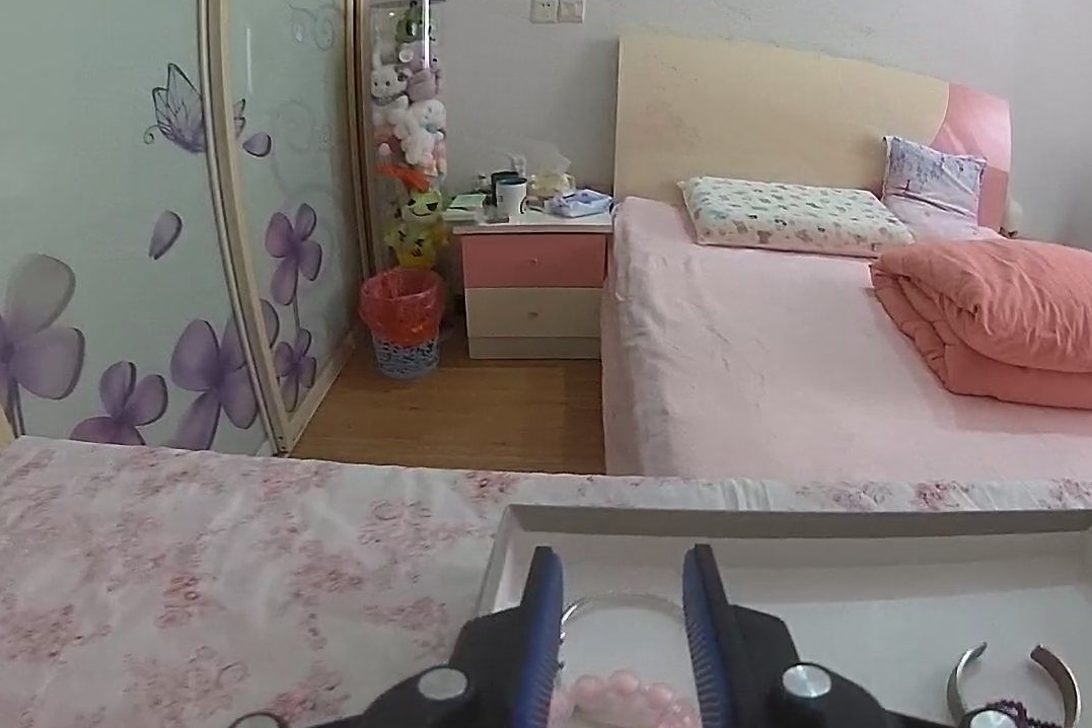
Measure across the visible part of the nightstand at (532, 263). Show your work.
Actual span ≈ 45.9 cm
Edges: (532, 357), (533, 211)
Apparent span = √((533 − 532)² + (357 − 211)²) = 146 px
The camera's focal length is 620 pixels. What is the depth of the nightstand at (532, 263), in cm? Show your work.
Distance from the camera = focal length × actual span / apparent span = 620 × 45.9 / 146 = 194.9 cm
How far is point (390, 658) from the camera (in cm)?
23.1
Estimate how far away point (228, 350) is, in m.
1.242
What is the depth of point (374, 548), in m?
0.284
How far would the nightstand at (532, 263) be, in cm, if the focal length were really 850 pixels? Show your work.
Distance from the camera = focal length × actual span / apparent span = 850 × 45.9 / 146 = 267.2 cm
